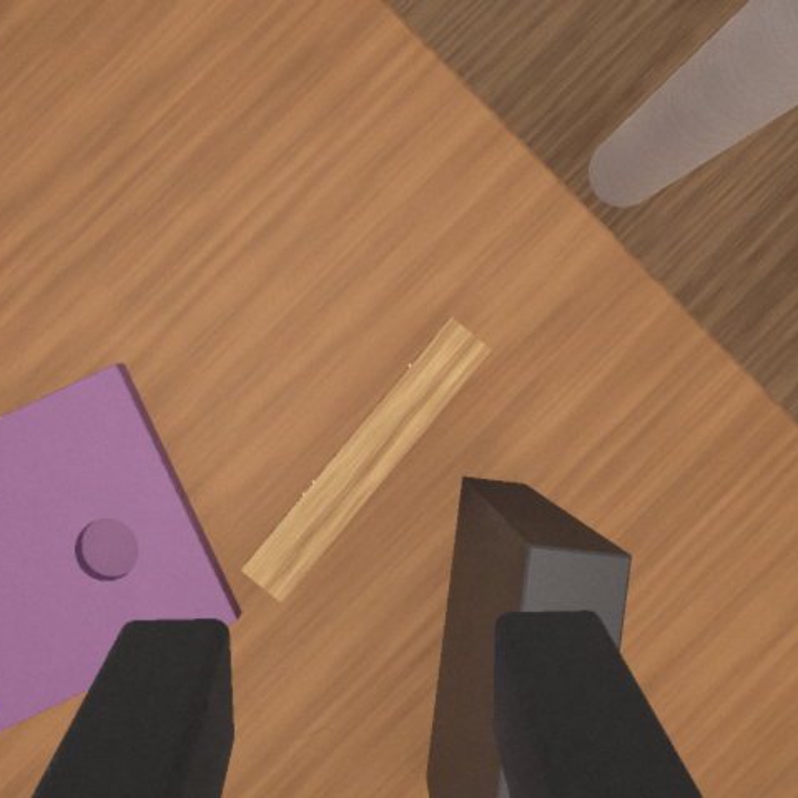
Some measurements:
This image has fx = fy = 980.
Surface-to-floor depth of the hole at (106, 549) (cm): 1cm
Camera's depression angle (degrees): 87 deg
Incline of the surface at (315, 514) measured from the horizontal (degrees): 0 deg
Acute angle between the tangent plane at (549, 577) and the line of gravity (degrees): 90 deg
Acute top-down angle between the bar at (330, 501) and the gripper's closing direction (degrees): 49 deg
